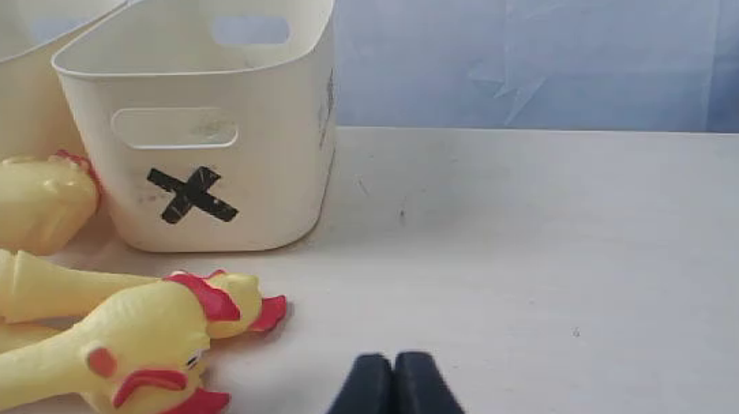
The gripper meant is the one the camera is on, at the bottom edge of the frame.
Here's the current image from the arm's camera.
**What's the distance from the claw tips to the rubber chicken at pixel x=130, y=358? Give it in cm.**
24.5 centimetres

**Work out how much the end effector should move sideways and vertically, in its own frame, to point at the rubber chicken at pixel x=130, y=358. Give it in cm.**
12.6 centimetres to the left and 10.2 centimetres down

